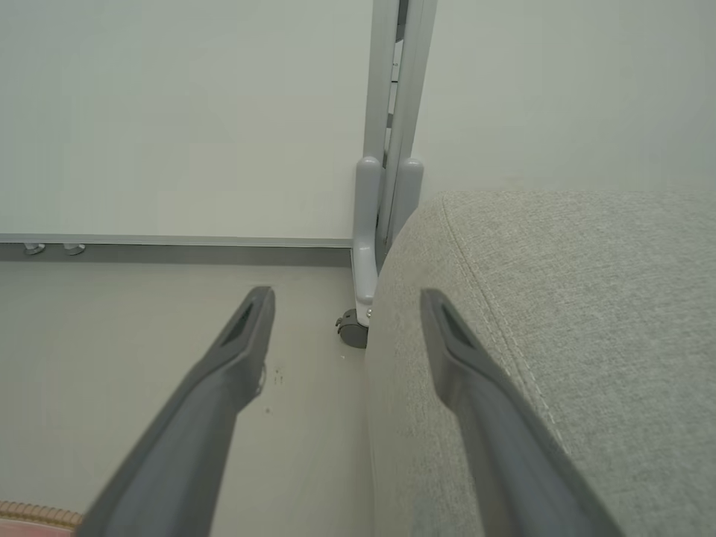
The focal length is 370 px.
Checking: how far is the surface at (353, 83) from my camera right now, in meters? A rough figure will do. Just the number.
0.52

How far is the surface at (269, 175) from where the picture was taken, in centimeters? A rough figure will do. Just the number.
59

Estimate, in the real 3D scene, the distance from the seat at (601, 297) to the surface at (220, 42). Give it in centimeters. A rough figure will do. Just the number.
52

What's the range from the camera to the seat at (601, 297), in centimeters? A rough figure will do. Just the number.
18

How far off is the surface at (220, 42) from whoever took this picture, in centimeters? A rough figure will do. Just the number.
47

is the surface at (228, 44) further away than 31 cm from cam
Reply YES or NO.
YES

